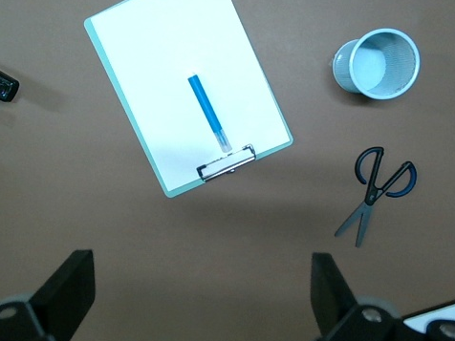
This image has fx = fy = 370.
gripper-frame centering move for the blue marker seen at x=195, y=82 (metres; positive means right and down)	-0.04, -0.08
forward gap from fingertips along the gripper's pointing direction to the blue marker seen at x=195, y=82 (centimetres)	41
